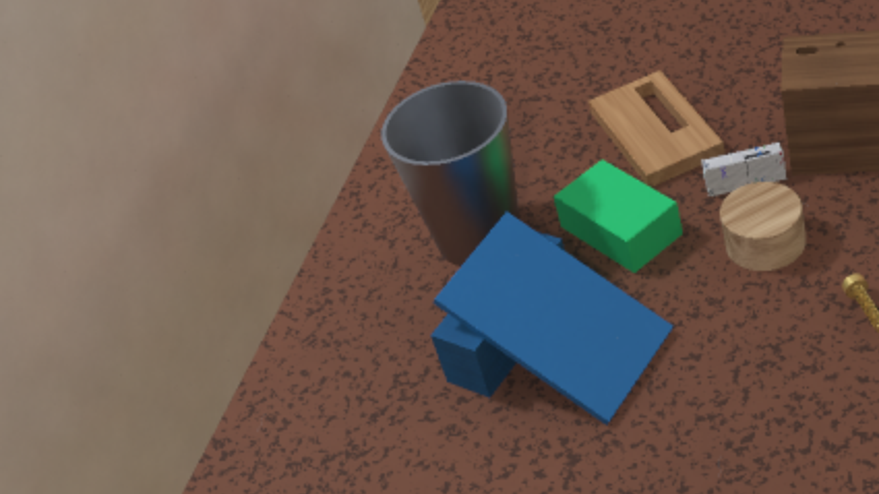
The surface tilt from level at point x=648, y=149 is 0 deg.
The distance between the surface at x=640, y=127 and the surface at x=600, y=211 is 4.3 in.
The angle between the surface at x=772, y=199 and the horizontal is 0 deg.
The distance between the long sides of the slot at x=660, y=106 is 0.6 in.
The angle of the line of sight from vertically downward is 48 deg.
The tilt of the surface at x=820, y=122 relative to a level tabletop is 90 deg.
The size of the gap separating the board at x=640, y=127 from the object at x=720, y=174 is 0.9 in.
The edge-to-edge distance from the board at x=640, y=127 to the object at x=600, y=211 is 0.7 in.
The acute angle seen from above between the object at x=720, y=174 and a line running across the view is 4 deg.
